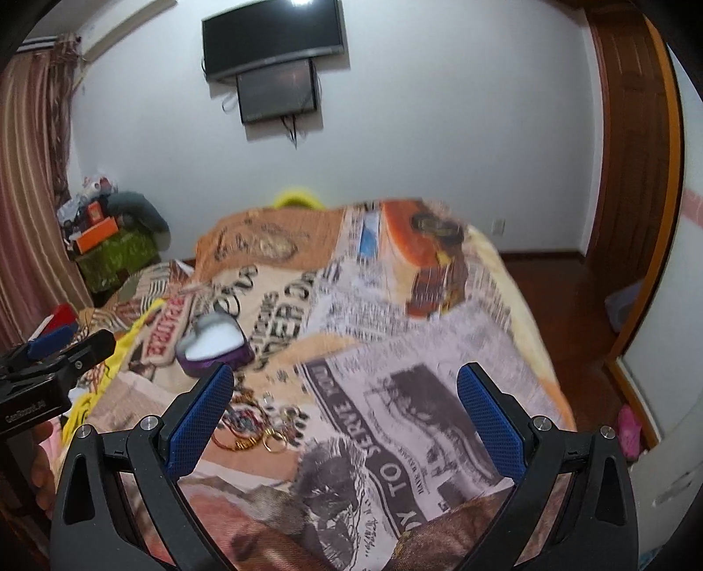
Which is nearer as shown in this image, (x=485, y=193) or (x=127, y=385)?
(x=127, y=385)

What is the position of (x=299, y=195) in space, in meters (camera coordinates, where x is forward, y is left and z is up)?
(1.410, 0.236, 0.522)

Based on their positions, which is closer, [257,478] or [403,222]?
[257,478]

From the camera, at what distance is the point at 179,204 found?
142.3 centimetres

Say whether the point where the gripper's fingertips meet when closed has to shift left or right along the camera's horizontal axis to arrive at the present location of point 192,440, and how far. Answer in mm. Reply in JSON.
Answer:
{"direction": "left", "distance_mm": 51}

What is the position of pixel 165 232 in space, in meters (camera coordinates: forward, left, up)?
(1.519, 1.198, 0.396)

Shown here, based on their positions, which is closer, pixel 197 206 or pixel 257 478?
pixel 257 478

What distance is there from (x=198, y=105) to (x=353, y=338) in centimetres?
157.7

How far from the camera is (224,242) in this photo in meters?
0.652

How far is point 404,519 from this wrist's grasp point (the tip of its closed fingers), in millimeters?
131

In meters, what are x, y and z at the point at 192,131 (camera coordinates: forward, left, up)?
(1.181, 0.864, 0.916)

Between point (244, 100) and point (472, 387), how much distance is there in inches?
58.59

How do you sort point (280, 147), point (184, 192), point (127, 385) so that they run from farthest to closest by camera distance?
point (184, 192)
point (280, 147)
point (127, 385)

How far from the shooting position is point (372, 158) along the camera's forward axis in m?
1.307

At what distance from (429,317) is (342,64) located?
1343 millimetres

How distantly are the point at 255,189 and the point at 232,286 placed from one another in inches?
43.66

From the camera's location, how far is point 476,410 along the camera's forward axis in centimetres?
9.1

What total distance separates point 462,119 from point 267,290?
1387 mm

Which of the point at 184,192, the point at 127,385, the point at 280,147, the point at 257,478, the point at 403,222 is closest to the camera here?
the point at 257,478

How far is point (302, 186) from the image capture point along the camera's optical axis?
4.572 ft

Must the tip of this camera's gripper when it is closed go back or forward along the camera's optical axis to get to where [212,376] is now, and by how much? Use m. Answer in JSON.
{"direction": "back", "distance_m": 0.035}

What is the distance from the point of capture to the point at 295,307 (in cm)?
40.7

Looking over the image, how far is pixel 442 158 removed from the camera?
1.279 metres

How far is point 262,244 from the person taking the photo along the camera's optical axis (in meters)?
0.655

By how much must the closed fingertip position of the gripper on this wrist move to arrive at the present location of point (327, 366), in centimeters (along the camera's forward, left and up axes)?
(16.1, 1.8, -4.6)

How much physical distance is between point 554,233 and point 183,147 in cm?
248.9

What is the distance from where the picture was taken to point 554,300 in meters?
1.266
